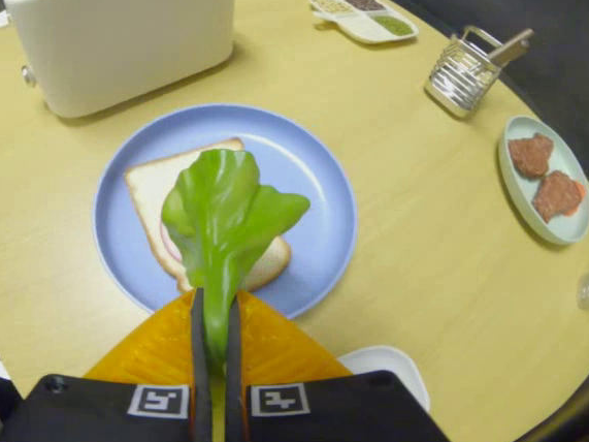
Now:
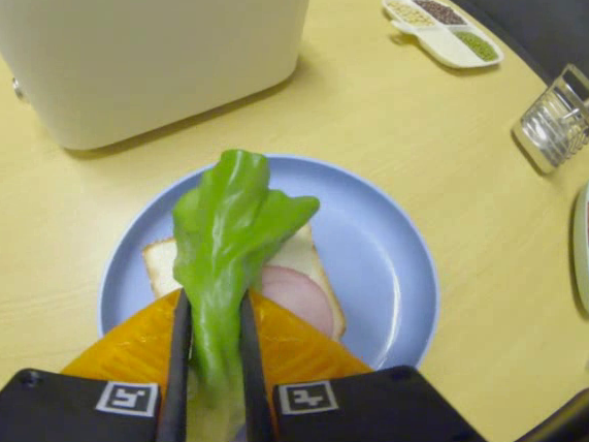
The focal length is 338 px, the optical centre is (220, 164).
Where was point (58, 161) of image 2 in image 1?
[55, 129]
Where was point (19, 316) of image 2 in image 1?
[28, 249]
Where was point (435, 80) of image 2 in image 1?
[353, 54]
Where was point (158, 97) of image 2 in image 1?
[130, 75]
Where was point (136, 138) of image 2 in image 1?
[115, 111]
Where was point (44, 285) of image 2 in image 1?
[50, 220]
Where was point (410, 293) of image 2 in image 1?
[336, 200]
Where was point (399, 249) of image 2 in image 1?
[321, 168]
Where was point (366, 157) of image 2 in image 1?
[292, 112]
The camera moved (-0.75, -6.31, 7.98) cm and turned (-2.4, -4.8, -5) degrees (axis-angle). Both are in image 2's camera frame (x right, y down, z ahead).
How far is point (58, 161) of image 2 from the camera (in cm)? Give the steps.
In image 1: (55, 129)
Lens distortion: too large to triangulate
Depth by eye: about 25.0 cm
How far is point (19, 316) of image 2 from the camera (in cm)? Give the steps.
In image 1: (28, 249)
Lens distortion: too large to triangulate
Depth by eye: about 18.2 cm
